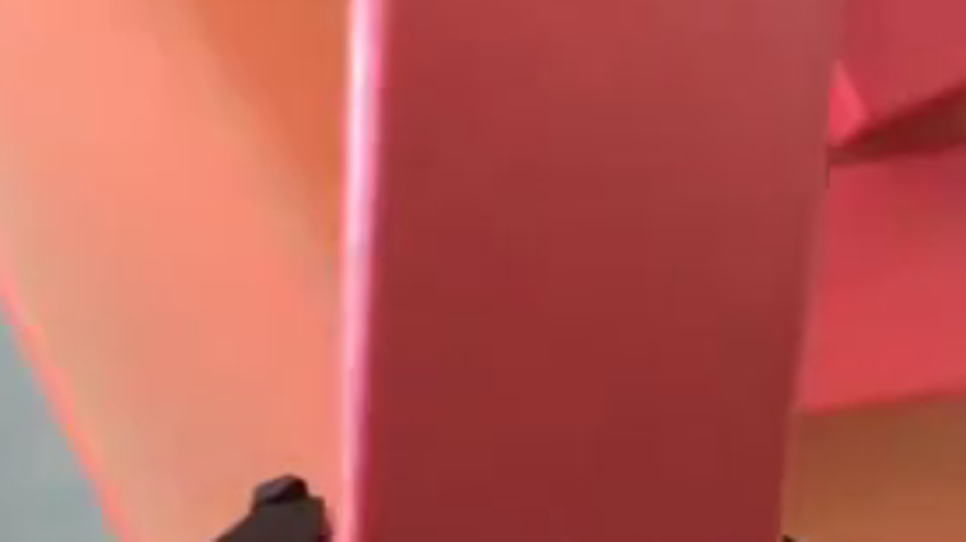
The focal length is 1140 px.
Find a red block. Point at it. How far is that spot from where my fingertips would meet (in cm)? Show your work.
Where the fingertips would meet: pixel (496, 533), depth ~ 11.0 cm
Red block: pixel (596, 40), depth ~ 7.1 cm
Forward = object depth - fingertip depth = 7.1 - 11.0 = -3.9 cm
Right of the fingertips ~ 0.3 cm
Down from the fingertips ~ -3.8 cm
Distance = sqrt(forward**2 + right**2 + down**2) = sqrt((-3.9)**2 + 0.3**2 + (-3.8)**2) = 5.5 cm
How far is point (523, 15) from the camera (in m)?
0.07
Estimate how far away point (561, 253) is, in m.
0.07
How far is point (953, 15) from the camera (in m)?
0.12
